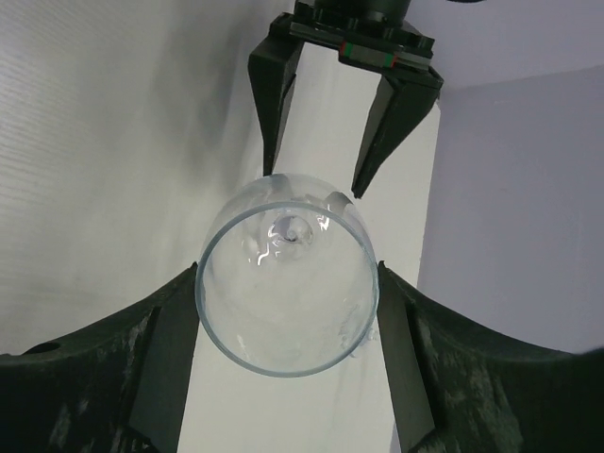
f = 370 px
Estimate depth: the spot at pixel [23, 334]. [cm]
Measured from the camera, the spot at pixel [23, 334] is 19.7cm away.
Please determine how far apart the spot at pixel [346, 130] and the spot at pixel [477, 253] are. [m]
Straight-line distance, the spot at pixel [346, 130] to the spot at pixel [477, 253]: 0.351m.
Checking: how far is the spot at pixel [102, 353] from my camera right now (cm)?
In this image, the depth of the spot at pixel [102, 353] is roughly 7.4cm.
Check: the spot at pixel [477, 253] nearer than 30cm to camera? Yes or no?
No.
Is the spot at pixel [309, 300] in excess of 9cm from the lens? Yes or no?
Yes.
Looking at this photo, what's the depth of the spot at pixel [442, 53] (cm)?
The range from the camera to the spot at pixel [442, 53] is 65.8cm.
